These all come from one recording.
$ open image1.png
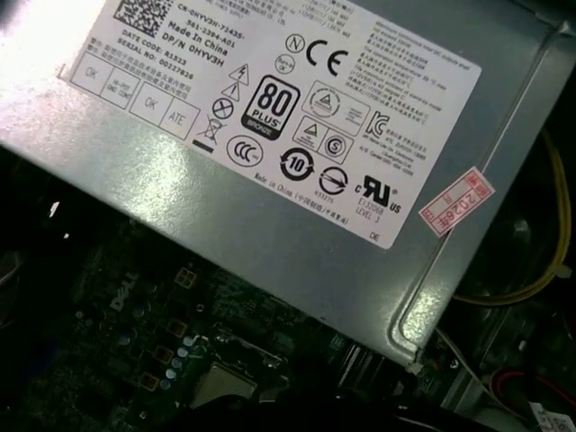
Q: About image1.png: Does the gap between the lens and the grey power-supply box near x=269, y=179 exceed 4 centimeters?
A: yes
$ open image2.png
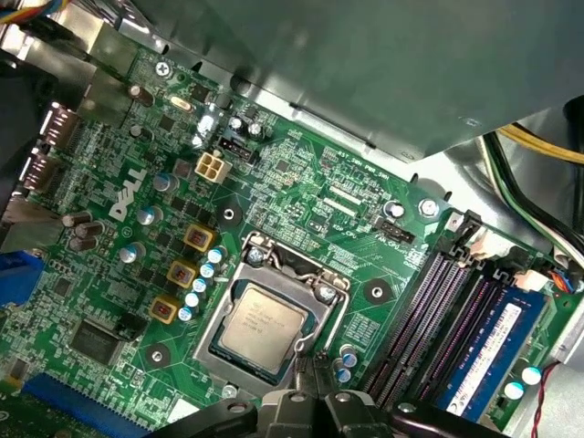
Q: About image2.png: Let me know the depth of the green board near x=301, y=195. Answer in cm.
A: roughly 16.2 centimeters
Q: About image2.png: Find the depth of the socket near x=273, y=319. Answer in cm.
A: roughly 16.0 centimeters
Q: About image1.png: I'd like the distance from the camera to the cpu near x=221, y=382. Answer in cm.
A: roughly 21.0 centimeters
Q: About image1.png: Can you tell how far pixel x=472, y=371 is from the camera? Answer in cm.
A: roughly 20.0 centimeters
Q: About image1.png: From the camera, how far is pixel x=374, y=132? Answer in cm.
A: roughly 7.4 centimeters
